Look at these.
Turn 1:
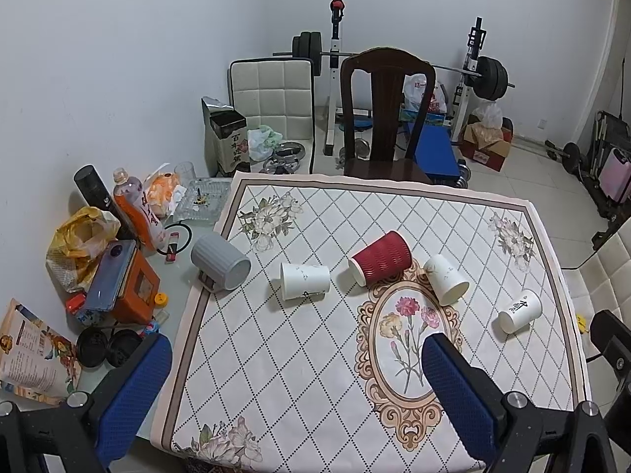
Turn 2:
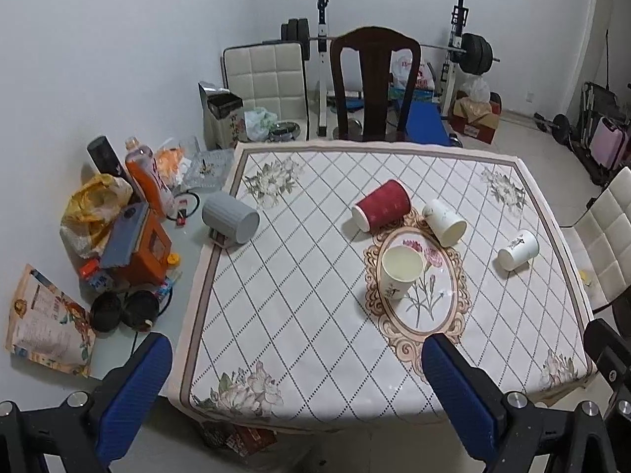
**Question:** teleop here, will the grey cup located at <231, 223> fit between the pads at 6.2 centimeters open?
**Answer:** no

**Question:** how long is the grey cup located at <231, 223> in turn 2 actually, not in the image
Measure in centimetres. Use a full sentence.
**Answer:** The longest measurement of the grey cup located at <231, 223> in turn 2 is around 13.1 centimeters.

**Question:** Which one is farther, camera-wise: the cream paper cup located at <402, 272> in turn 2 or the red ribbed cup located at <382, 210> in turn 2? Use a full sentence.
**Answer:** Between the cream paper cup located at <402, 272> in turn 2 and the red ribbed cup located at <382, 210> in turn 2, the object deeper in the scene is the red ribbed cup.

